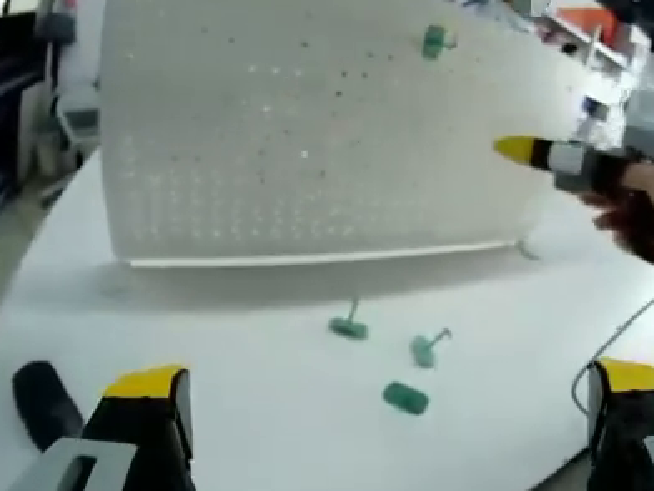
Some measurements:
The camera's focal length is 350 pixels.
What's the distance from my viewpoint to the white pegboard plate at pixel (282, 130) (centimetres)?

37.3 cm

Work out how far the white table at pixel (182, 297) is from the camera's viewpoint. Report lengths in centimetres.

39.7 cm

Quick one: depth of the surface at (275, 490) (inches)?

9.2 in

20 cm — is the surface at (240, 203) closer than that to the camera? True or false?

false

